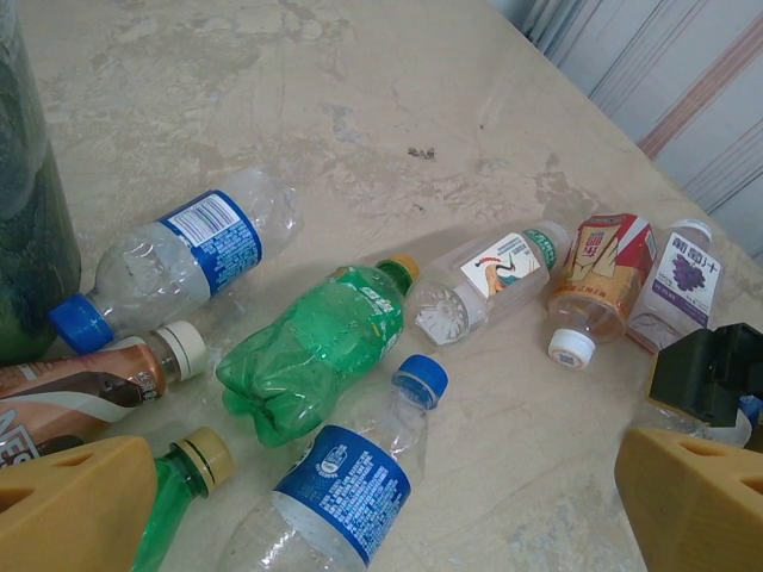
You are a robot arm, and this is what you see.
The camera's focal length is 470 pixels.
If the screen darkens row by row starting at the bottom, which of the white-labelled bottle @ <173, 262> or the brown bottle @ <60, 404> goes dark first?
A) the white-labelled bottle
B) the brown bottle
B) the brown bottle
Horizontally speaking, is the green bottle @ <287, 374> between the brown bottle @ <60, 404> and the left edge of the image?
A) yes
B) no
B) no
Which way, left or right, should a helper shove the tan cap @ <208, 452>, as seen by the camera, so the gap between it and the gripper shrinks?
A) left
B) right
B) right
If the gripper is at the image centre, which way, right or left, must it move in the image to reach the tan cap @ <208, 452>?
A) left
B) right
A) left
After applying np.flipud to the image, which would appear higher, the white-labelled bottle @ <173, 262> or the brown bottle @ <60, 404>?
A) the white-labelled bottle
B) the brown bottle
B) the brown bottle
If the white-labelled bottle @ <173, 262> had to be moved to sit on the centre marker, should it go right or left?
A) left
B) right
B) right
